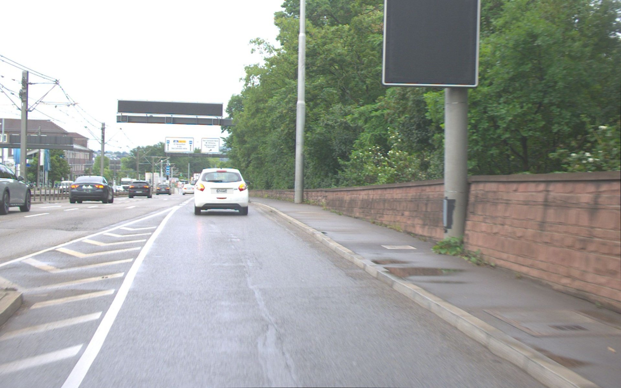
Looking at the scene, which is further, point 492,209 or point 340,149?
point 340,149

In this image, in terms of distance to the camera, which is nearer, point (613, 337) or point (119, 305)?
point (613, 337)

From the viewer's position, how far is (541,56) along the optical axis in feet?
77.3

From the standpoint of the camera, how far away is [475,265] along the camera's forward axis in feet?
52.2

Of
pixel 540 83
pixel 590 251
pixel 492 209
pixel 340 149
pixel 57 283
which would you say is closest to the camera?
pixel 590 251

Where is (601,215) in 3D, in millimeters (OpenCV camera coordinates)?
(3061, 259, 11569)

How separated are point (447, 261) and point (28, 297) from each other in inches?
272

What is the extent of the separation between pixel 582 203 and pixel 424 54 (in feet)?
18.6

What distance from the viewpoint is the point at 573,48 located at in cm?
2329

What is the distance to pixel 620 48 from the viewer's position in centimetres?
2672

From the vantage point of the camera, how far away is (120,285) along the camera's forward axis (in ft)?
46.2

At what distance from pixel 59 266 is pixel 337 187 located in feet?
78.9

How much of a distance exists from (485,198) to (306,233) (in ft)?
24.3

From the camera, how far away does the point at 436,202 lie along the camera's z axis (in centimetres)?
2073

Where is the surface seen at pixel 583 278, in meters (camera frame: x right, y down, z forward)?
(2.96, 0.94, 11.89)

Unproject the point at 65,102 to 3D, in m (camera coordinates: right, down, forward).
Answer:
(-15.24, -5.48, 69.45)

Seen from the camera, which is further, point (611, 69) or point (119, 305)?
point (611, 69)

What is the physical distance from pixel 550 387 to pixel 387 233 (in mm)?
14819

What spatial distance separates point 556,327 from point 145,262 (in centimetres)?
864

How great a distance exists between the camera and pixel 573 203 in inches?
496

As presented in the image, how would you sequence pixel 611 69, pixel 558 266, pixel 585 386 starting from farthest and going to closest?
pixel 611 69
pixel 558 266
pixel 585 386

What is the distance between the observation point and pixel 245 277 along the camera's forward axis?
48.7 ft

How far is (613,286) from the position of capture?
36.0ft
